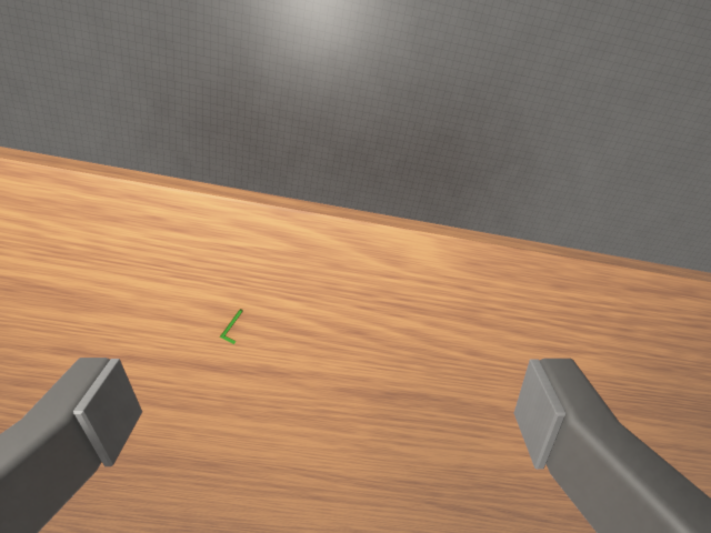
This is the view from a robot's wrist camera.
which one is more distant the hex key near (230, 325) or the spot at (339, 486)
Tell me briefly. The spot at (339, 486) is the more distant one.
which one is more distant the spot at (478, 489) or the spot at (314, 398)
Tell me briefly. The spot at (478, 489) is the more distant one.
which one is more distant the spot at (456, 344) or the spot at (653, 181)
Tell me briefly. The spot at (653, 181) is the more distant one.
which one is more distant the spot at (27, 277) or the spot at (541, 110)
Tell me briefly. The spot at (541, 110) is the more distant one.
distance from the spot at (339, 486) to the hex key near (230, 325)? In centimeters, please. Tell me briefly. My estimate is 33.5cm.
